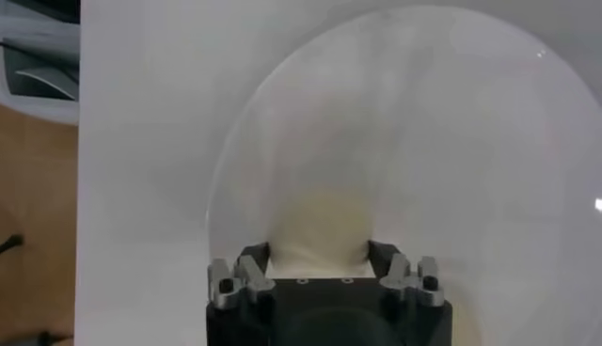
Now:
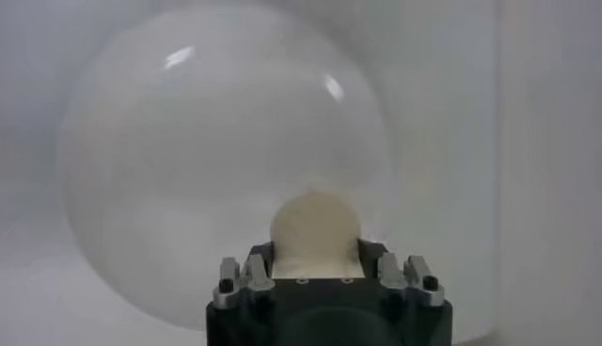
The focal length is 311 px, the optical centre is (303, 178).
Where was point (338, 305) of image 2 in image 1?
on the gripper
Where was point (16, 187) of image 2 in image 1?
[163, 215]
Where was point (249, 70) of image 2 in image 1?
[453, 97]
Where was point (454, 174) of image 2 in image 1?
out of view
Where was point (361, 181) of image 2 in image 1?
[574, 259]
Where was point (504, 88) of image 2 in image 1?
out of view
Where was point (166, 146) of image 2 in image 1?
[333, 185]
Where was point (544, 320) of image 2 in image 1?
out of view
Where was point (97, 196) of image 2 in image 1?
[246, 238]
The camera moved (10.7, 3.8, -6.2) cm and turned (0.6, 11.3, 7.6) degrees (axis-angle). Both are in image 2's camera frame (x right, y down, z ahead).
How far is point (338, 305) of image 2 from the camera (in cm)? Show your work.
In image 1: it moves with the camera, so can't triangulate
Estimated depth ≈ 14.3 cm
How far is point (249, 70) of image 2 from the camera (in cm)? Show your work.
In image 1: (453, 97)
Lens distortion: small
Corrected for the turn = (453, 97) rotated by (-0.6, -11.3, -7.6) degrees = (372, 92)
Parallax in x = 372 − 249 = 123 px
Pixels from centre = 372 − 303 = 69 px
Depth = (focal length × move right − pixels from centre × move ahead) ÷ parallax = (311 × 10.7 − 69 × (-6.2)) ÷ 123 = (3327.7 − (-427.8)) ÷ 123 = 3755.5 ÷ 123 = 30.5 cm
